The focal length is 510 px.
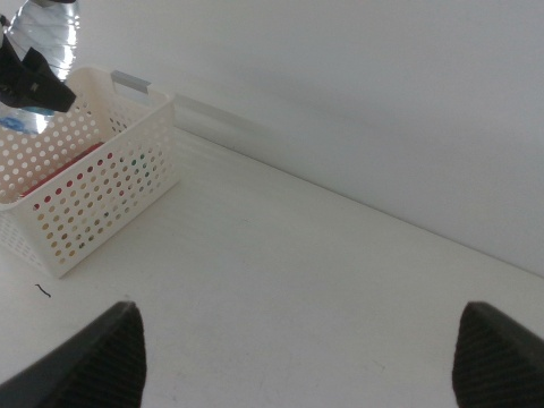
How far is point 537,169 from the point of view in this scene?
529 millimetres

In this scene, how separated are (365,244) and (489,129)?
21.9 centimetres

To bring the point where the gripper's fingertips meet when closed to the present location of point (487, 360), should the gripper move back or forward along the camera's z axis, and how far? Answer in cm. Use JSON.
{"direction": "back", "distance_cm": 1.7}

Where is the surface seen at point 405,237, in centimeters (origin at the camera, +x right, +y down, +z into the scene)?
(17.7, 4.4, 68.3)

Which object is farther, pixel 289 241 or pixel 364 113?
pixel 289 241

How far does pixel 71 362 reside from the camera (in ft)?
0.286

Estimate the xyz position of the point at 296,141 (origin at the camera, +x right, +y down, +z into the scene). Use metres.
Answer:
(0.035, -0.090, 0.731)

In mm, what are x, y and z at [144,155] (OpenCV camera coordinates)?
(-171, -64, 687)

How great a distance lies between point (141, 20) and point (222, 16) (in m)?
0.177

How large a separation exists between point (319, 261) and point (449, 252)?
16.8cm

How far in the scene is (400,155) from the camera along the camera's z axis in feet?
2.062

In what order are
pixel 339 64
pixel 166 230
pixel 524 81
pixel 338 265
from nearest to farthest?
pixel 524 81 < pixel 339 64 < pixel 338 265 < pixel 166 230

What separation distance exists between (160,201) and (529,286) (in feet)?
1.649

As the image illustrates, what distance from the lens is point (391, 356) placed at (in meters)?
0.559

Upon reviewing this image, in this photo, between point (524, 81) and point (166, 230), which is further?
point (166, 230)

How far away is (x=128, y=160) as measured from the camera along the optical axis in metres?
0.663

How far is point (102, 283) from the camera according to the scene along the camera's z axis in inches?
25.62

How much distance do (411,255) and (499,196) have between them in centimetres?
13.3

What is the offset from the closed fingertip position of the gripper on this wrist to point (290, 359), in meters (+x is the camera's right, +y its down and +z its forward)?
(0.014, 0.139, 0.443)

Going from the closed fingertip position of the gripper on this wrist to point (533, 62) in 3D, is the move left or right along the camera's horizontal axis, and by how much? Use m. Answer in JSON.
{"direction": "right", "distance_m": 0.230}

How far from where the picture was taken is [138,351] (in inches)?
4.50

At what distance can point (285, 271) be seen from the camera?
651 mm

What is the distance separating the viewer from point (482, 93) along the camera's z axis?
0.515 meters

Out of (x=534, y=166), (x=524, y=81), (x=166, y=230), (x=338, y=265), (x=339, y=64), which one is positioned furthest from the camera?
(x=166, y=230)

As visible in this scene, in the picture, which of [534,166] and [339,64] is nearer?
[534,166]

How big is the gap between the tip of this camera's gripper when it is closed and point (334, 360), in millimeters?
465

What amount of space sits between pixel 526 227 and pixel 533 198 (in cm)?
4.4
